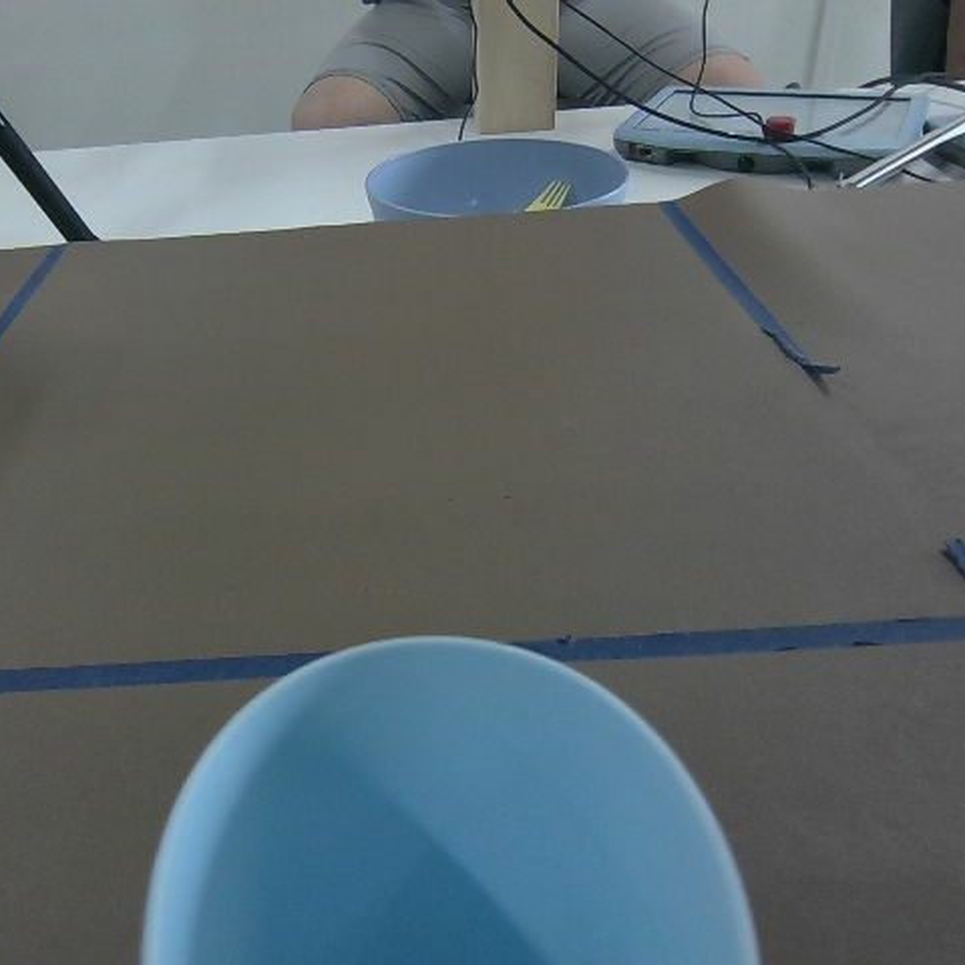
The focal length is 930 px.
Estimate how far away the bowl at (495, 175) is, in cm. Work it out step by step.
Physical span ≈ 19.6 cm
Edge pixels: (366, 185), (627, 168)
Apparent span = sqrt((627 - 366)^2 + (185 - 168)^2) = 262 px
Distance from the camera = focal length * physical span / apparent span = 930 * 19.6 / 262 = 69.6 cm
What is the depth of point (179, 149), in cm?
117.3
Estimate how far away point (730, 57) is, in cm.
123.0
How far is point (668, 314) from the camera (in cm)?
47.3
